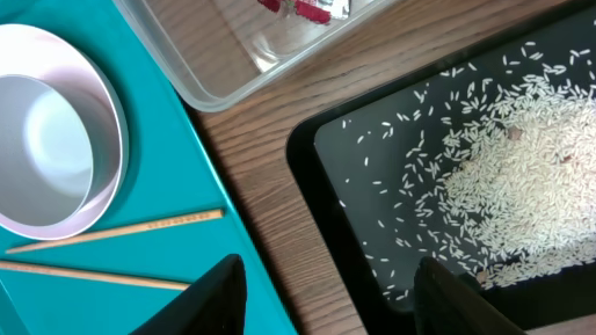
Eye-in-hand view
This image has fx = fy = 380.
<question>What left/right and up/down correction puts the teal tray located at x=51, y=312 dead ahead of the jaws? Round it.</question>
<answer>The move is 28 cm to the left and 25 cm down.</answer>
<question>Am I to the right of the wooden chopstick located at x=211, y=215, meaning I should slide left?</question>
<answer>Yes</answer>
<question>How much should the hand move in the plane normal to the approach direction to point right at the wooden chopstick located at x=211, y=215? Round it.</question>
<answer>Aligning the claw with the wooden chopstick located at x=211, y=215 in the tool frame takes 10 cm to the left and 12 cm down.</answer>
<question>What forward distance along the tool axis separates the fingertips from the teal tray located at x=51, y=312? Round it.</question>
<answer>Still 20 cm.</answer>
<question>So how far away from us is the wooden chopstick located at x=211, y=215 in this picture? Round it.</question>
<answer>32 cm, roughly.</answer>
